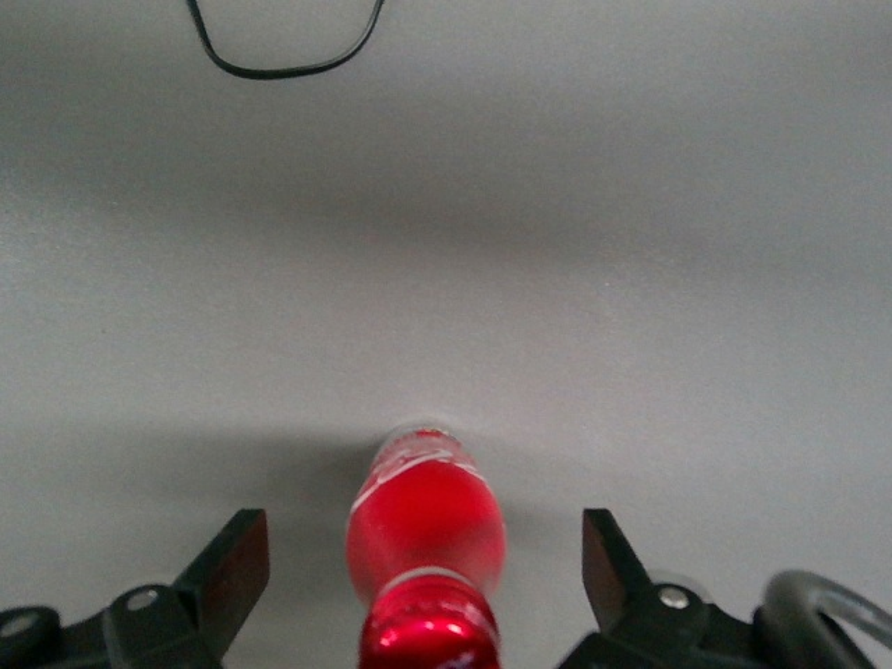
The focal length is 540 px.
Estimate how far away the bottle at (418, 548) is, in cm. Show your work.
Physical size ≈ 4.5 cm
Opposite edges: (347, 548), (505, 548)
Apparent size = 505 − 347 = 158 px
Distance = focal length × physical size / apparent size = 540 × 4.5 / 158 = 15.4 cm
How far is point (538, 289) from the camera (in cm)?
28.9
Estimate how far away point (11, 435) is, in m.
0.26
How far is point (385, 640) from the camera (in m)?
0.10
